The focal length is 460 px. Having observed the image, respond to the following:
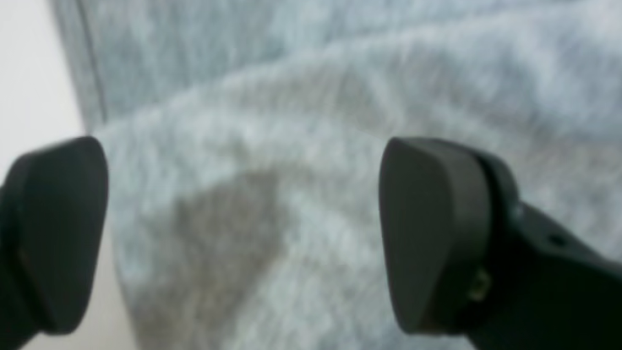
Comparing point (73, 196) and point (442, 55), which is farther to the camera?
point (442, 55)

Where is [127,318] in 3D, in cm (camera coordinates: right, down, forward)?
(-6.5, 5.0, 15.3)

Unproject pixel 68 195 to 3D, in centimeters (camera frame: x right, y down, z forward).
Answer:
(-4.7, 0.4, 8.4)

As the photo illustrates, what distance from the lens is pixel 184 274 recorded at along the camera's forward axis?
145 millimetres

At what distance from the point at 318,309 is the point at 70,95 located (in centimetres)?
11.2

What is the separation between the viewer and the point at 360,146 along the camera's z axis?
0.487ft

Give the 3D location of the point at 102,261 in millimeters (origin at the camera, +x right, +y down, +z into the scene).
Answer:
(-73, 30, 153)

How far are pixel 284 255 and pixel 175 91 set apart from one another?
66mm

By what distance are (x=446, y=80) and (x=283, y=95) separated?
49 mm

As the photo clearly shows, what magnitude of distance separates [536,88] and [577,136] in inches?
0.79

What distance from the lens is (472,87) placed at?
0.147 meters

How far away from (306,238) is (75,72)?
9.7 centimetres

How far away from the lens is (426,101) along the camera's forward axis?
0.147m

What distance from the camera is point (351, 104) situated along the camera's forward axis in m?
0.145

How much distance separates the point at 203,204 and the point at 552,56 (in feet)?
0.378

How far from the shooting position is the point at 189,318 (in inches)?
5.63

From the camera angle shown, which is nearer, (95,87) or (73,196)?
(73,196)

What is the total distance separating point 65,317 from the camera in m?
0.080

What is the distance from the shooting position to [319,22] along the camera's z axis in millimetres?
153

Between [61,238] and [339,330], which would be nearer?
[61,238]

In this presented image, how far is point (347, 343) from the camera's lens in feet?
0.503
